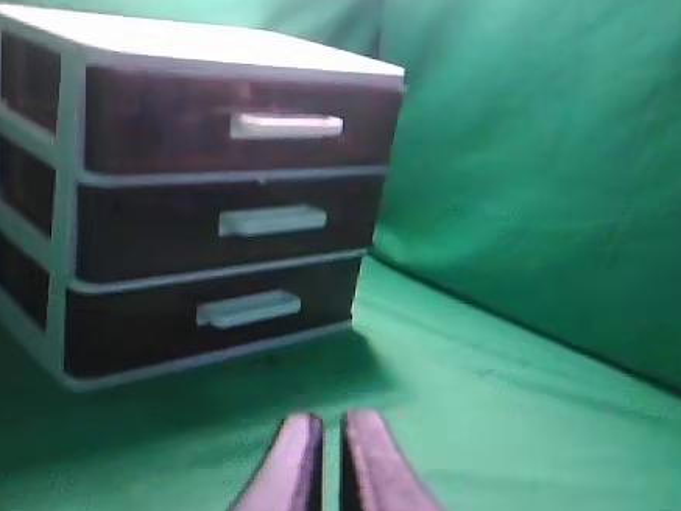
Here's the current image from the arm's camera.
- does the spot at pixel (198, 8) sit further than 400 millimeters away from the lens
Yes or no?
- yes
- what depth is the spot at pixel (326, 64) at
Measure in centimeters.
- 71 centimeters
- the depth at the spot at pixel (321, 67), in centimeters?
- 69 centimeters
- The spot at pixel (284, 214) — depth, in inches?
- 28 inches
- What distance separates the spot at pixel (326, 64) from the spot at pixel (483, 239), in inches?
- 14 inches
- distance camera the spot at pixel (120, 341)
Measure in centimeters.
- 66 centimeters
